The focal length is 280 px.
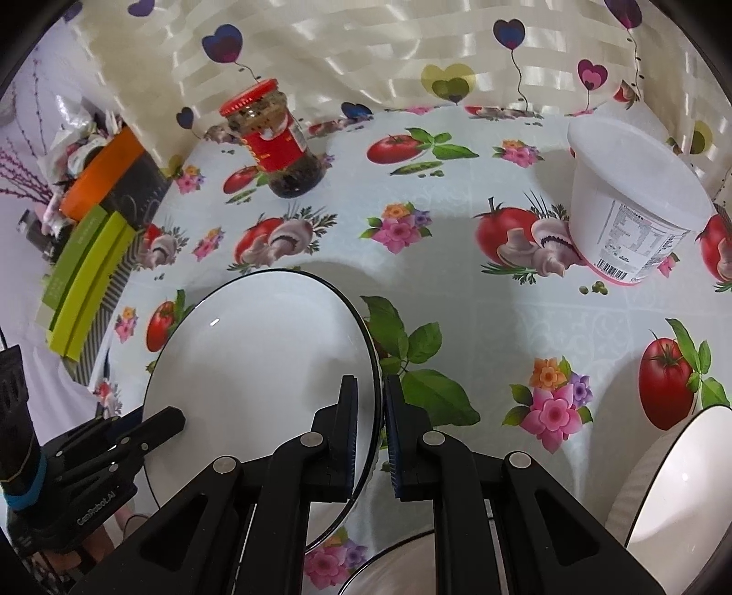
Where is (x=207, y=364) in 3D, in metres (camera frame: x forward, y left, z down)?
(0.185, 0.118, 0.040)

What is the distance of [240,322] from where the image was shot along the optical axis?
0.188 metres

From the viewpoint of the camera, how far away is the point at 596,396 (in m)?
0.124

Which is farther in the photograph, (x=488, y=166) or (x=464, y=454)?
(x=488, y=166)

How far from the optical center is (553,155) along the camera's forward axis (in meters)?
0.223

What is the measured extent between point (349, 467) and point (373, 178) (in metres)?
0.274

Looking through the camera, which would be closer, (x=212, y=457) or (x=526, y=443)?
(x=526, y=443)

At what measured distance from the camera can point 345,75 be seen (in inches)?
10.97

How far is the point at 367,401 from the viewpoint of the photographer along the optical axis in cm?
12.8

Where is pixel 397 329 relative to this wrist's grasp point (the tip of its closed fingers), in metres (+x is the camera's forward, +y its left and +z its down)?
(0.058, -0.021, -0.024)

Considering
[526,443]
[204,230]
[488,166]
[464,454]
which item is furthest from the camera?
[204,230]

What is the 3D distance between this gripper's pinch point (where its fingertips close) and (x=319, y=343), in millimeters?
45

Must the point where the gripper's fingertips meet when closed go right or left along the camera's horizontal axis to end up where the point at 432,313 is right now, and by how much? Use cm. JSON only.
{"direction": "right", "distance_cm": 4.4}

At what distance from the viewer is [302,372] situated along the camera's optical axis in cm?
16.1

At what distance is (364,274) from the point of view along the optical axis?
21.7cm

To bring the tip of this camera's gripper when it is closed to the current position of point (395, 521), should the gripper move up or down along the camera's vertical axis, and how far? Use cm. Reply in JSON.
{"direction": "down", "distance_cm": 8.7}

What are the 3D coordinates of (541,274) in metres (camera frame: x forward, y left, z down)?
(0.173, -0.127, -0.026)

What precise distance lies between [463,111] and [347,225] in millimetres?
253

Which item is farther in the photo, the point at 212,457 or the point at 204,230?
the point at 204,230

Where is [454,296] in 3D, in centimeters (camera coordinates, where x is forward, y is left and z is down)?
(18.6, -6.1, -1.0)

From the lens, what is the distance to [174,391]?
17.0cm

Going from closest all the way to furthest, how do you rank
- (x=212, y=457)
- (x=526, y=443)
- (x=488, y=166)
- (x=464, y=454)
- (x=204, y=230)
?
(x=464, y=454) → (x=526, y=443) → (x=212, y=457) → (x=488, y=166) → (x=204, y=230)

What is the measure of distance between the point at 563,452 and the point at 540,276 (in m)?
0.121

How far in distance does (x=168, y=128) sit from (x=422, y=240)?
18.19 inches

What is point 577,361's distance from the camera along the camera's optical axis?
13.9 centimetres

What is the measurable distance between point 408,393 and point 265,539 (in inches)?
5.24

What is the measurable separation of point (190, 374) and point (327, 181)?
0.804 ft
